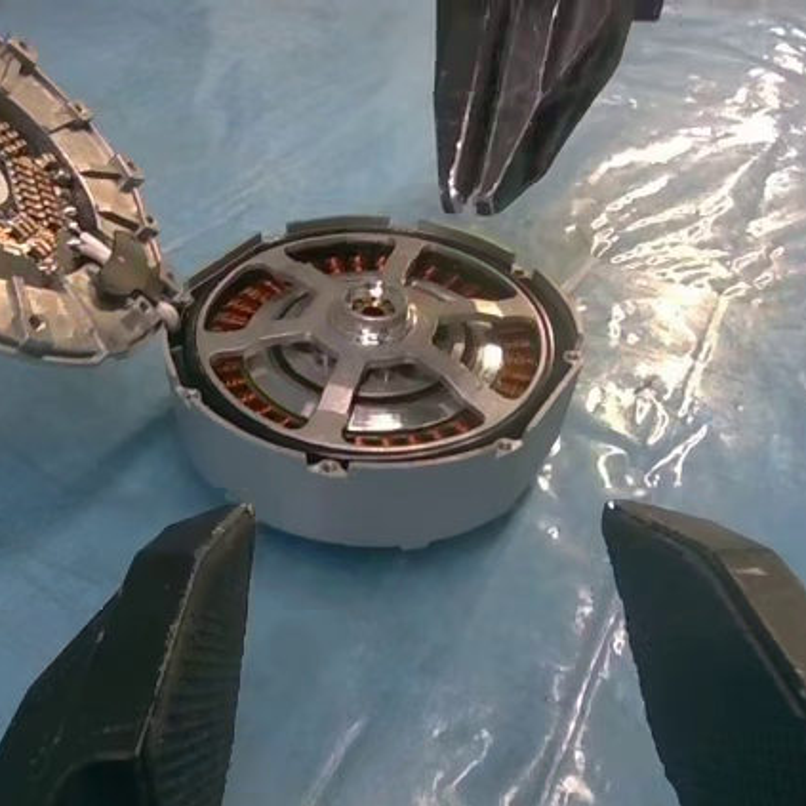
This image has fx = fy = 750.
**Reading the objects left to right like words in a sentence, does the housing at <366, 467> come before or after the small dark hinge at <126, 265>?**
after

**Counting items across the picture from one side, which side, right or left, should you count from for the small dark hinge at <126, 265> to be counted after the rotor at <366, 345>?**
right

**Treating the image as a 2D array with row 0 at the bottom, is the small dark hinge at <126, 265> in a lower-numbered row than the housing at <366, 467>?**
no

